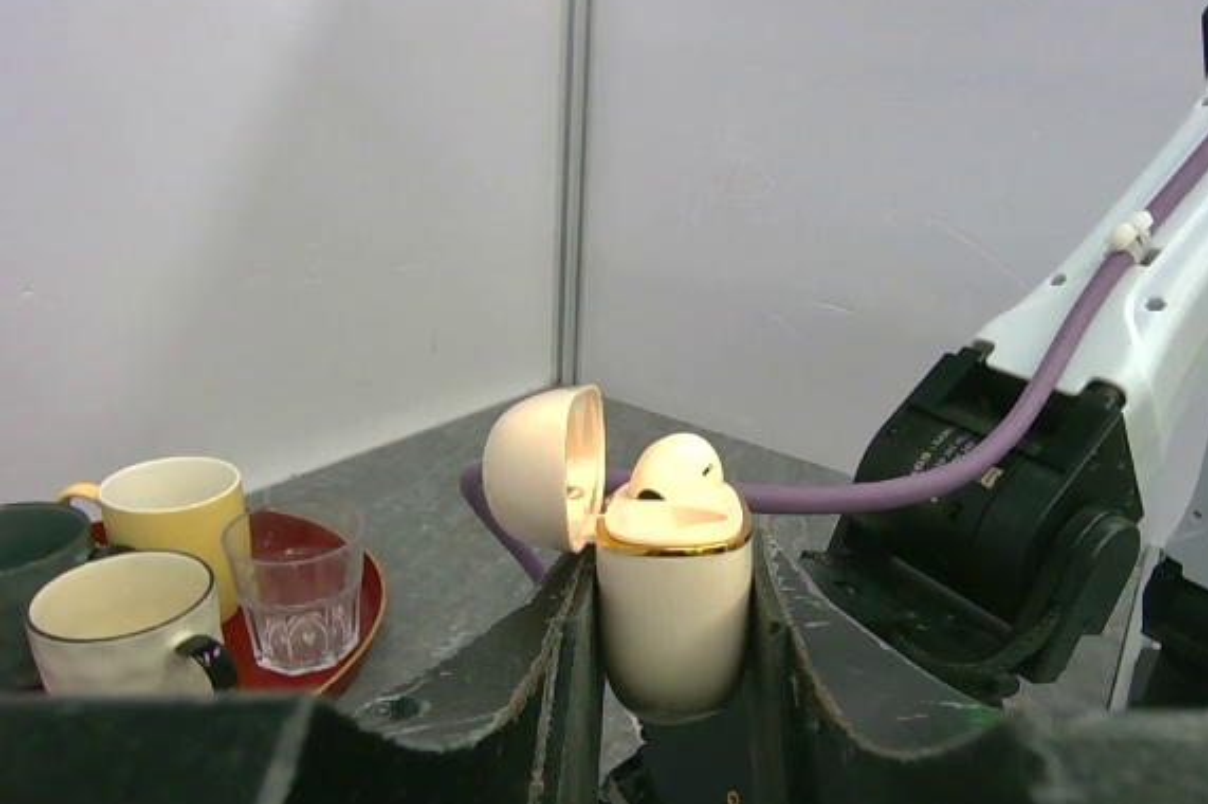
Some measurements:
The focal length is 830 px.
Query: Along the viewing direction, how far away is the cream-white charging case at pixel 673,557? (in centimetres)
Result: ~10.8 centimetres
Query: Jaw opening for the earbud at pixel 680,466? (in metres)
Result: ~0.014 metres
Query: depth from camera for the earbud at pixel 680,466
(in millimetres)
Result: ~119 millimetres
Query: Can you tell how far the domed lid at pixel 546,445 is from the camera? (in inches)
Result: ~4.3 inches
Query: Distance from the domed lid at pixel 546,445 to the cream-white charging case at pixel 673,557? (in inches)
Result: ~0.9 inches
